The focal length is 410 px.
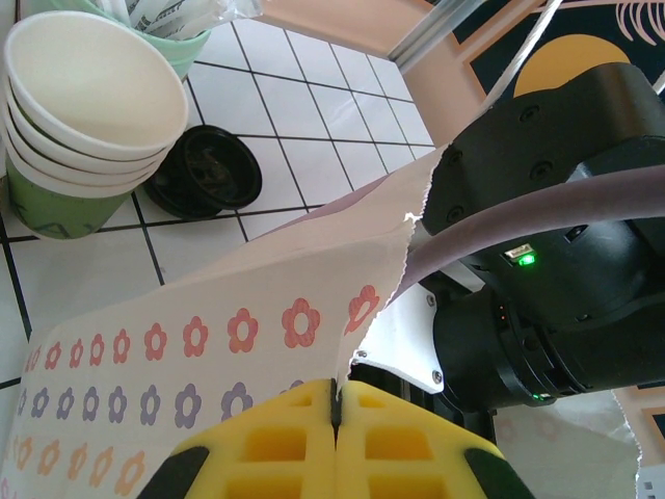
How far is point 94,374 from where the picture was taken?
0.196 meters

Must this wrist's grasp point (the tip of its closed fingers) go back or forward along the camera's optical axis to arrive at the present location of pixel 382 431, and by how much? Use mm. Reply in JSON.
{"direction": "back", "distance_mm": 22}

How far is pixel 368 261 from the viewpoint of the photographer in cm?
10.8

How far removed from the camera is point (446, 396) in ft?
0.642

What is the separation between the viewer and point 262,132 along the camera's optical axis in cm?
51.0

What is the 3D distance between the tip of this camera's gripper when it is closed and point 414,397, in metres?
0.112

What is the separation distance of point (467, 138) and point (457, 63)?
778 millimetres

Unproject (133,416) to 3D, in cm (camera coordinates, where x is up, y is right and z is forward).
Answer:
(-6.6, -7.9, 16.4)

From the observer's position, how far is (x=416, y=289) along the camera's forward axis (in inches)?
8.06

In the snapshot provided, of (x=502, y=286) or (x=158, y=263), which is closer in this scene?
(x=502, y=286)

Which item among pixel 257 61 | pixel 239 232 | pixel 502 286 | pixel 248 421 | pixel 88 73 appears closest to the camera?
pixel 248 421

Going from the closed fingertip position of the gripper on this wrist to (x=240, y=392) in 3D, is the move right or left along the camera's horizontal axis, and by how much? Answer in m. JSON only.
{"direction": "left", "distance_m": 0.029}

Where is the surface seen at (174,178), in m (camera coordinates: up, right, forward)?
(0.067, -0.142, 0.372)

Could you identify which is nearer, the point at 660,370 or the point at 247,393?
the point at 247,393

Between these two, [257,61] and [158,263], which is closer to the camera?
[158,263]

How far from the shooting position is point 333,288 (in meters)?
0.113

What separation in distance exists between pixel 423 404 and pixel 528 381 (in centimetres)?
4.7

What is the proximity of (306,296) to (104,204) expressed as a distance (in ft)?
0.695

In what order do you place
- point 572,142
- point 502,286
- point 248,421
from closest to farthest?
1. point 248,421
2. point 572,142
3. point 502,286

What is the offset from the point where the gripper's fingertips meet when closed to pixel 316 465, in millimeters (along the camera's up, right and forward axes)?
(3, -4, -33)

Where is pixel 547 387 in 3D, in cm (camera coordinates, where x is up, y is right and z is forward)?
(-5.7, 9.2, 17.3)

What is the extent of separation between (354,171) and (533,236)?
19.68 inches

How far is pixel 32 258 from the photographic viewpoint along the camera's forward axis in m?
0.301

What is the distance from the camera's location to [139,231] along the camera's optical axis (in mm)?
362

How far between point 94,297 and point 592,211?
1.112ft

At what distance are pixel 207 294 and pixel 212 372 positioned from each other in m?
0.027

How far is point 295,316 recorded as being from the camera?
0.392ft
